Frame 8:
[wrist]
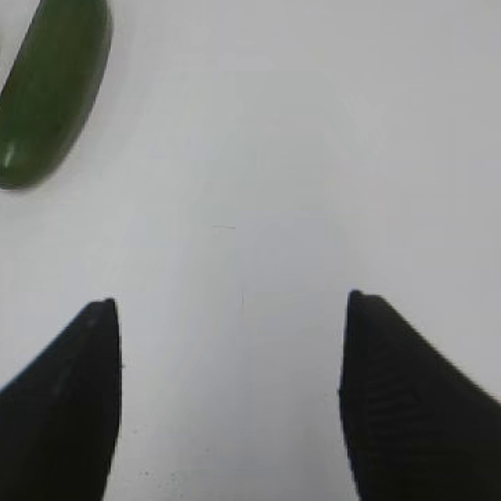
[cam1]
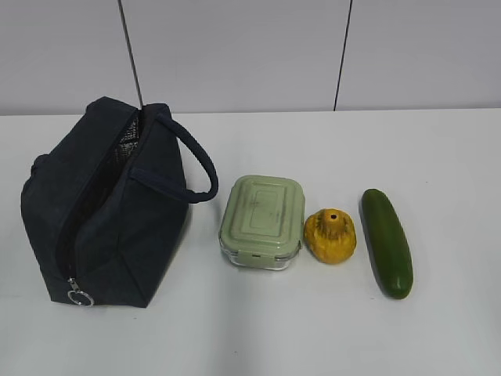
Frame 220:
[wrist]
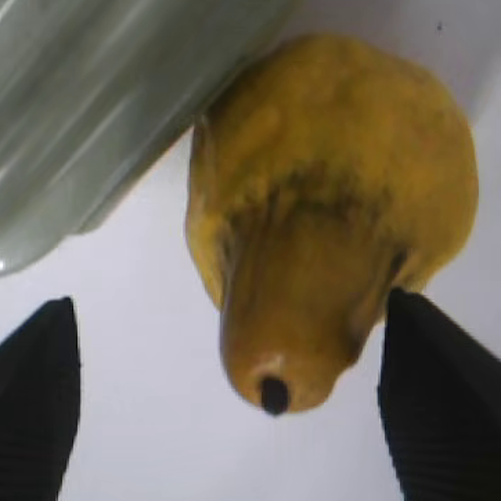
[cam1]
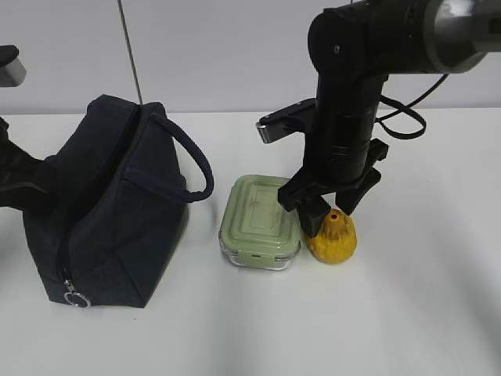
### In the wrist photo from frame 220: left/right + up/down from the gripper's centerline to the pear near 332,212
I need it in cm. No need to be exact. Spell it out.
Two centimetres to the right / two centimetres up

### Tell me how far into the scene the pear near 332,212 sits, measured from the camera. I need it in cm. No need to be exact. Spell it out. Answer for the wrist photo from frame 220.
Thirteen centimetres

